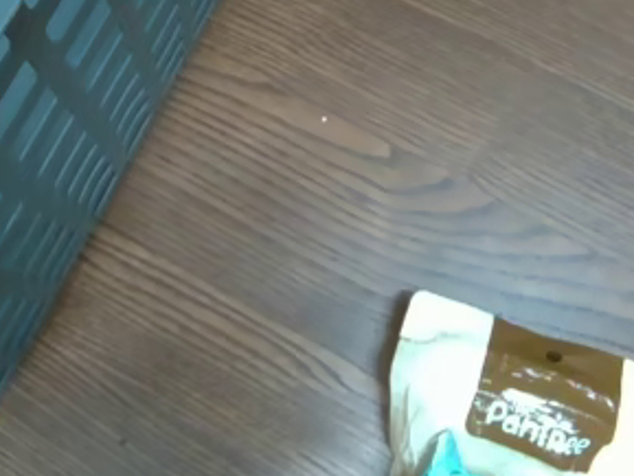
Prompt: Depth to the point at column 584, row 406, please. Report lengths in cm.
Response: Depth: 36.5 cm.

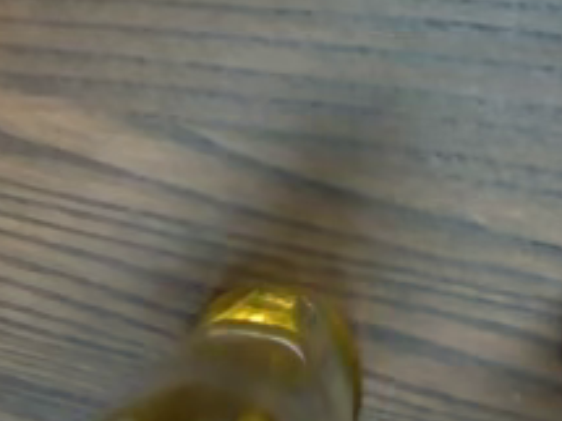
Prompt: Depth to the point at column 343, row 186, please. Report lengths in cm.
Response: Depth: 21.0 cm.

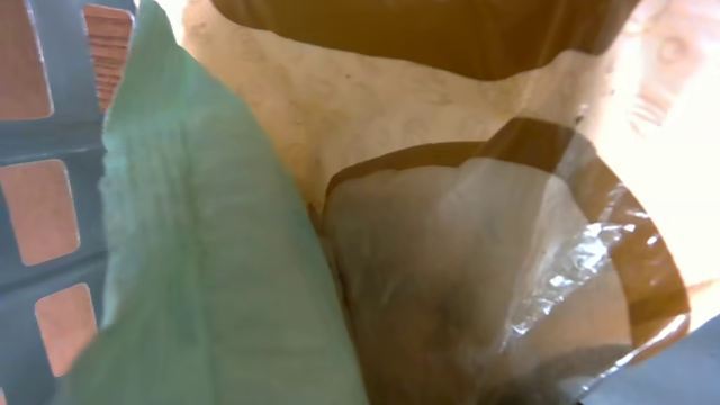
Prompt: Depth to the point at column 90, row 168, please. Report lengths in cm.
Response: Depth: 9.9 cm.

